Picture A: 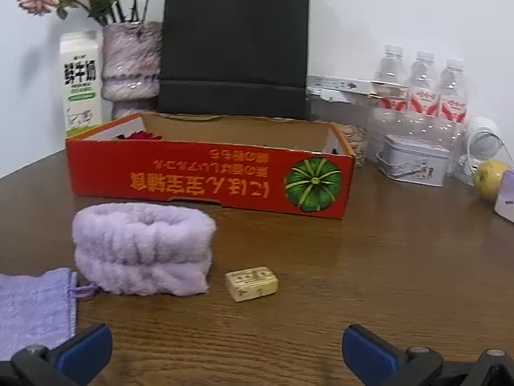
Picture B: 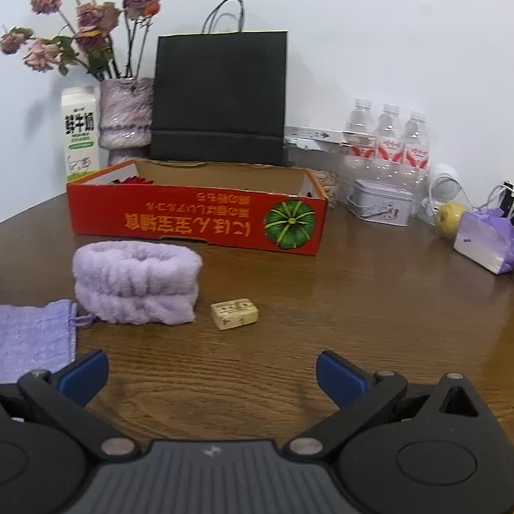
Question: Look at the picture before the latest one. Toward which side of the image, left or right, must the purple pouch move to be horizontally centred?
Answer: right

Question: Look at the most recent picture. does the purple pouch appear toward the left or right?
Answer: left

